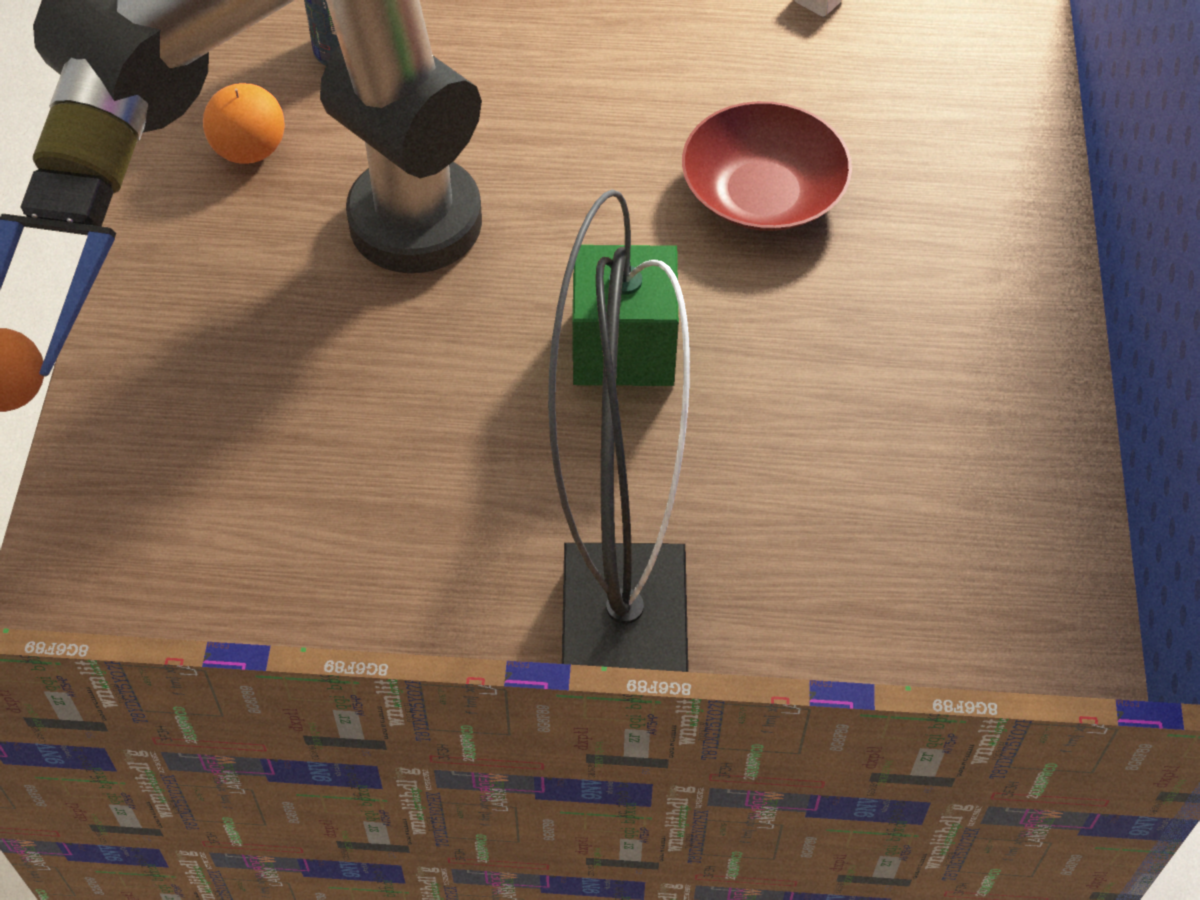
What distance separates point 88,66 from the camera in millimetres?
1433

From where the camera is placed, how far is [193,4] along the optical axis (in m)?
1.408

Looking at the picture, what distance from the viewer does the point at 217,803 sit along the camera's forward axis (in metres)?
1.470

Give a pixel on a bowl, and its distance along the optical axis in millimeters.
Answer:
(766, 165), 1765 millimeters

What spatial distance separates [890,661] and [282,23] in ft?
3.074

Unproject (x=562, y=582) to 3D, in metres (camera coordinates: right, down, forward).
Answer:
(-0.032, 0.112, 1.508)

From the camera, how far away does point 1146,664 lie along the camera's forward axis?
1.462 meters

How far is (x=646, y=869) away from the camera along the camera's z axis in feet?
5.015

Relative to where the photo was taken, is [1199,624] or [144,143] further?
[144,143]

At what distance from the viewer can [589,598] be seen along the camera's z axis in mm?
1445

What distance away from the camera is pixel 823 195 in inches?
68.09

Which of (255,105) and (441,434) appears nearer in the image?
(441,434)

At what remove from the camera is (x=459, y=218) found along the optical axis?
66.29 inches

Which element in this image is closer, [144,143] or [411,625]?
[411,625]

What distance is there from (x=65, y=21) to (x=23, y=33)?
1.855 metres

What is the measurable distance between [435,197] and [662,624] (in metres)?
0.478

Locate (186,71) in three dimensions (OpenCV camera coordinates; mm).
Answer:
(-340, -312, 1474)

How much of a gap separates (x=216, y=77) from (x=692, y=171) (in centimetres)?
50.6
